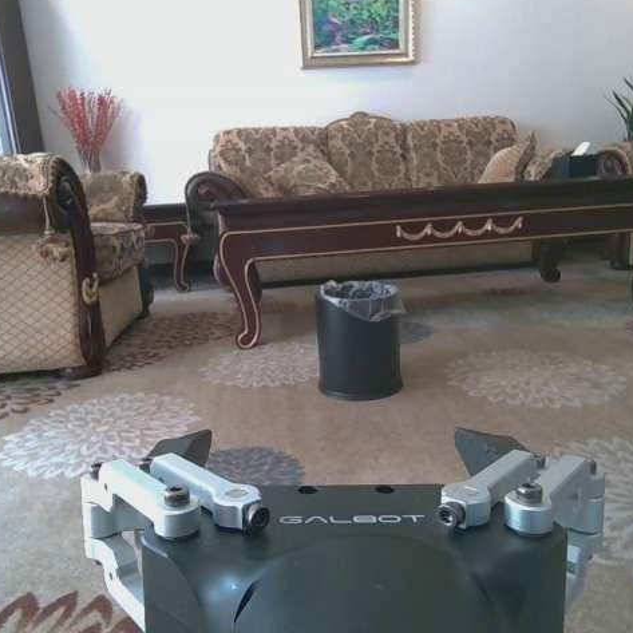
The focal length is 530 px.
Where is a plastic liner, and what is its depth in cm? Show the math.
Position in the image: (372, 301)
Opposite edges: (328, 301), (402, 301)
Size in the image = 402 - 328 = 74 px
Real size ≈ 18.0 cm
Distance = focal length × real size / size in the image = 530 × 18.0 / 74 = 128.9 cm
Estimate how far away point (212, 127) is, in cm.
364.5
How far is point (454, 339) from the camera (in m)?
1.80
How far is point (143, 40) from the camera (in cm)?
347.5
